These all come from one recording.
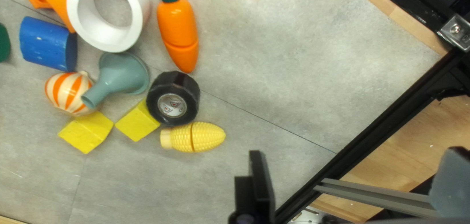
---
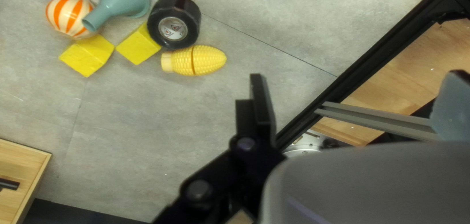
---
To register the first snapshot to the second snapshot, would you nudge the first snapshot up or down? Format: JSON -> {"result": "up"}
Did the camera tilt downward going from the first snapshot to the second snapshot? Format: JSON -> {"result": "yes"}
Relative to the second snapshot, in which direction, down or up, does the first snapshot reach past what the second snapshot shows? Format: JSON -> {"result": "up"}
